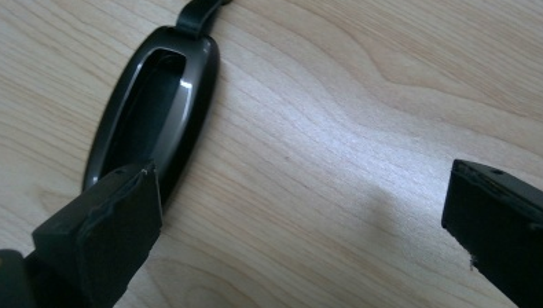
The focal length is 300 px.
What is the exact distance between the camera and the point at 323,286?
0.389 feet

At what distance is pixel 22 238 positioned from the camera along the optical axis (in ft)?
0.42

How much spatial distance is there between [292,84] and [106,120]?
0.08m

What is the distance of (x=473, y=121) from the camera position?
0.13 m

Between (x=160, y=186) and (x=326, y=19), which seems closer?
(x=160, y=186)

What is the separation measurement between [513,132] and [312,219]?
3.68 inches

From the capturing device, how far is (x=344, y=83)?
0.438 feet

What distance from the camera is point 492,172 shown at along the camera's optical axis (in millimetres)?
76

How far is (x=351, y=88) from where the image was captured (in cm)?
13.3

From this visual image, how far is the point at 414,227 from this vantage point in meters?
0.12

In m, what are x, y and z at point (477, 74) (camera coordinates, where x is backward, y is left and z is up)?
(-0.131, -0.092, 0.035)

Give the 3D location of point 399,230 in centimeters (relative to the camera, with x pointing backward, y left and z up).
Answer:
(-12.1, -5.2, -3.1)

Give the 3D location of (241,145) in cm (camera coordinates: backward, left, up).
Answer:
(-13.1, 1.3, 0.4)

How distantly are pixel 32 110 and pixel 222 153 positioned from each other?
0.302 ft

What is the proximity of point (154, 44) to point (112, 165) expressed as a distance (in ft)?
0.17

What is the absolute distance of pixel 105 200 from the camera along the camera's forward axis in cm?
6.5

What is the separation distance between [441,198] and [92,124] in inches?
6.12

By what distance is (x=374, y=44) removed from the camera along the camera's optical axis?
0.14 m

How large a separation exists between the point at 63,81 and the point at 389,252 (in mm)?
164

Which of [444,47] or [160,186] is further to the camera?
[444,47]
